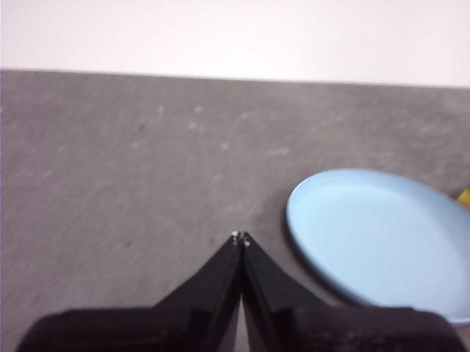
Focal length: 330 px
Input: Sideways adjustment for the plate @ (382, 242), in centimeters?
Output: 14.0 centimeters to the right, more or less.
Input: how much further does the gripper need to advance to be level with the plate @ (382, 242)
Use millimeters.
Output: 172 millimeters forward.
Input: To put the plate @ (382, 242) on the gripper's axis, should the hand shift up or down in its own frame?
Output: It's down.
